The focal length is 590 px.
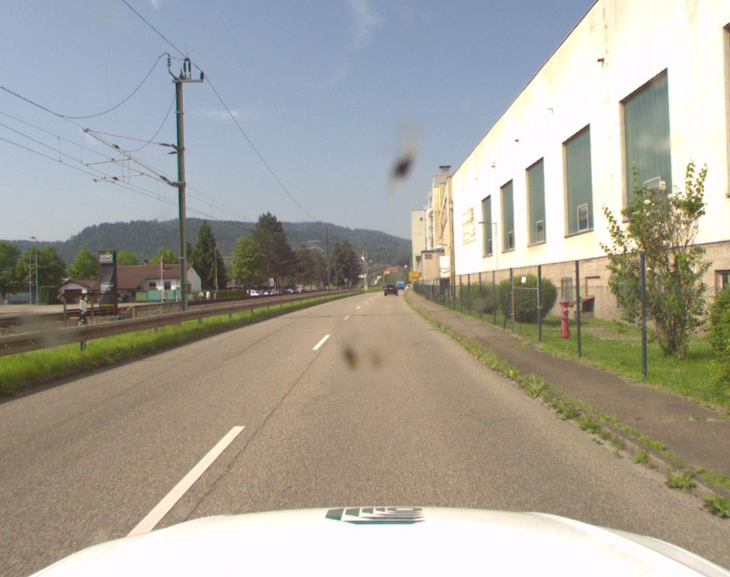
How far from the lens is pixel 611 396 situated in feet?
24.2

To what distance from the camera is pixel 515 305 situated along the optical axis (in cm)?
1945

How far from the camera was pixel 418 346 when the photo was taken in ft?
48.2

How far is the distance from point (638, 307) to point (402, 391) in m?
4.93

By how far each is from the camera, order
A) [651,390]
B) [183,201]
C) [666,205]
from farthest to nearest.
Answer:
[183,201], [666,205], [651,390]

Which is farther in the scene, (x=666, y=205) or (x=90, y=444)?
(x=666, y=205)

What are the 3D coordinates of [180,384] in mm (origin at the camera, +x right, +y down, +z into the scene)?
(-2916, 1486, 9305)

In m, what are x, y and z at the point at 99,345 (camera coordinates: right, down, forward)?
(-5.91, 1.24, 13.16)

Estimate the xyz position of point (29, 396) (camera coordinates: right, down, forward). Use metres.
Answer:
(-4.76, 1.50, 8.40)

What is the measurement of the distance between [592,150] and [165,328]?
16.2m

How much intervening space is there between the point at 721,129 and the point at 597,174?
293 inches

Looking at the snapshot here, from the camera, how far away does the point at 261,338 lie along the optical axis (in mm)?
17150

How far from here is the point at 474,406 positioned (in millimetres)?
7481

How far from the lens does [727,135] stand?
13890mm

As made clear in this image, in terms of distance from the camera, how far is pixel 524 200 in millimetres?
30930

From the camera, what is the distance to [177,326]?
64.0 ft

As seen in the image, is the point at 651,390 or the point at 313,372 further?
the point at 313,372

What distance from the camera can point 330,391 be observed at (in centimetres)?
866

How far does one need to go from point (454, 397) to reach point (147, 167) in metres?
22.2

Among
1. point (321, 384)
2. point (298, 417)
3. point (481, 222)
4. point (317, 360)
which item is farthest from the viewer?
point (481, 222)

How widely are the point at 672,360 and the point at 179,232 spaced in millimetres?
21884

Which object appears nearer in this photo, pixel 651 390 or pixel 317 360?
pixel 651 390

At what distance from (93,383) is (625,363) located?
8641 millimetres
